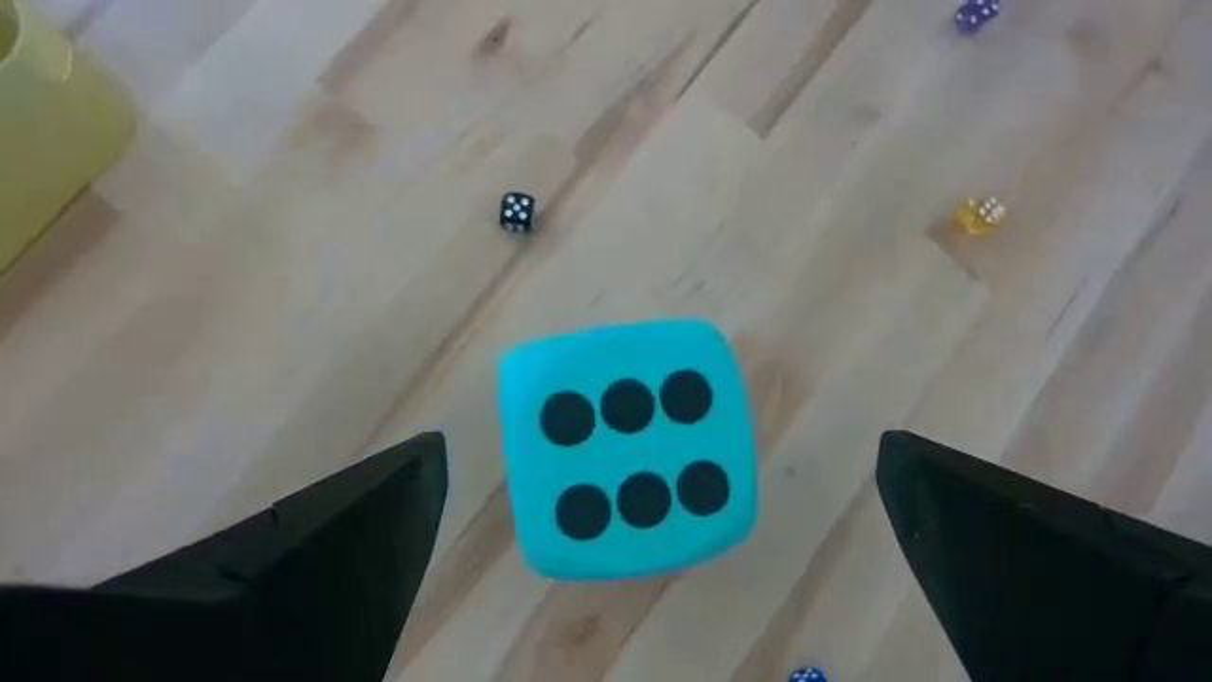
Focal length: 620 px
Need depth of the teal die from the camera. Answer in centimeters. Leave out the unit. 19.1
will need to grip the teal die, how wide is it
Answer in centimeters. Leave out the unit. 7.7
